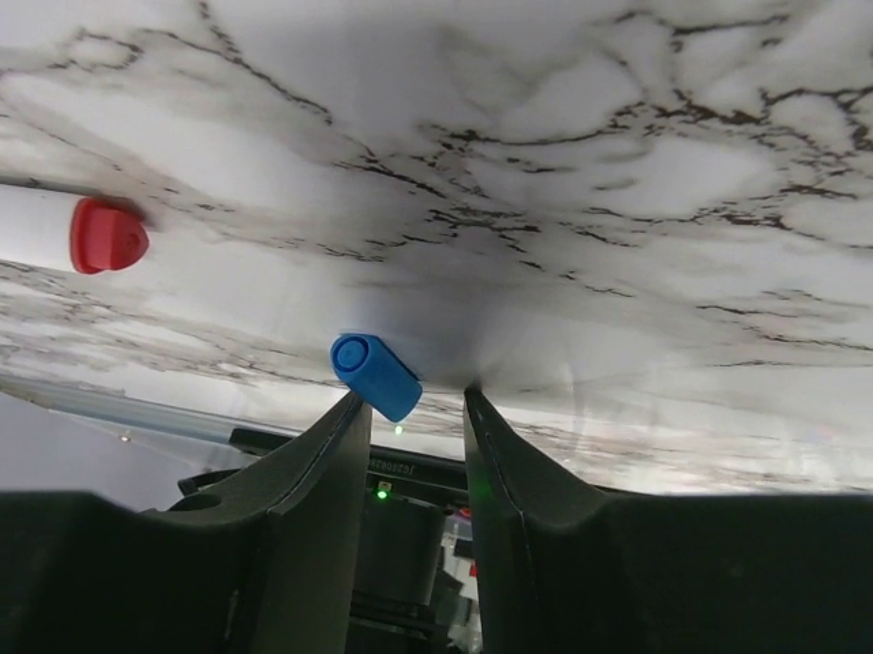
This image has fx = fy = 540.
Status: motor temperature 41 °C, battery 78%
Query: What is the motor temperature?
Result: The motor temperature is 41 °C.
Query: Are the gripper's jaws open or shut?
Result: The gripper's jaws are open.
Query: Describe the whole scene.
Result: A dark two-fingered gripper reaches over a white surface with dark marble-like veins. A small blue cap lies by the left finger, and a white pen-like item with a red end enters from the left. Beyond the surface's edge, there is dark equipment with a green light.
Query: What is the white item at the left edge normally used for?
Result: Writing or drawing
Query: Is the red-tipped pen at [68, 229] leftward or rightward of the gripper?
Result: Left.
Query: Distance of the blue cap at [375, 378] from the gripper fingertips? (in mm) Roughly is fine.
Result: 26 millimetres.
